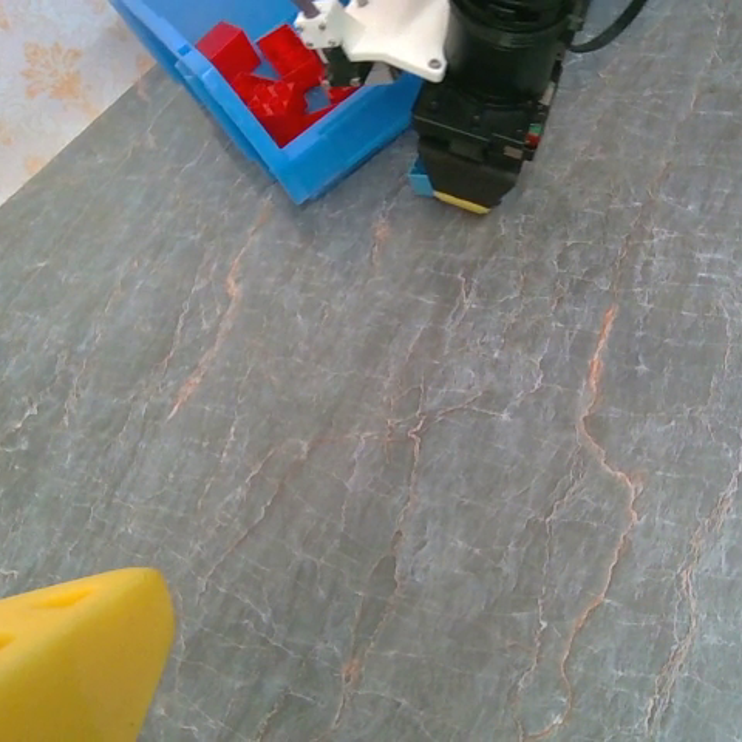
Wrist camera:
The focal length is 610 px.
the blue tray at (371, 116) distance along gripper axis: 14.2 inches.
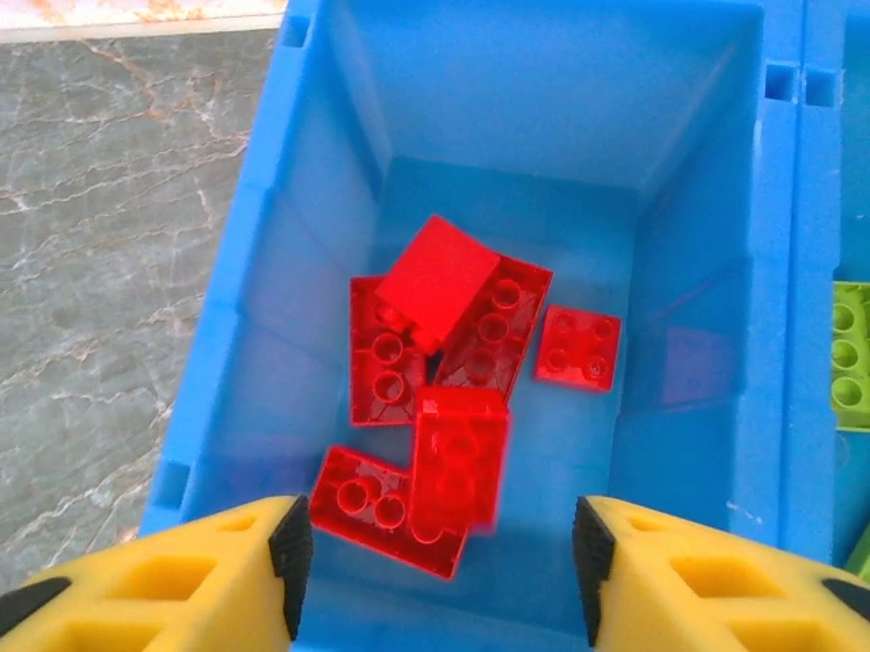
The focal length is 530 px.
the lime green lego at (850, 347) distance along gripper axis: 5.1 inches.
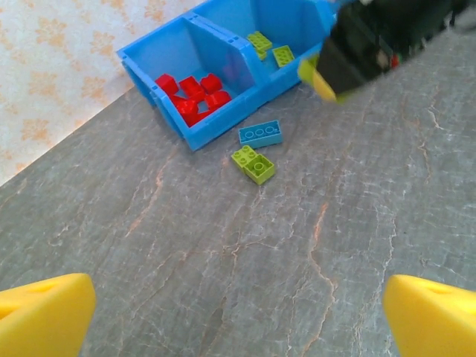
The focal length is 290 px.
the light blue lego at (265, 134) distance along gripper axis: 14.8 inches.
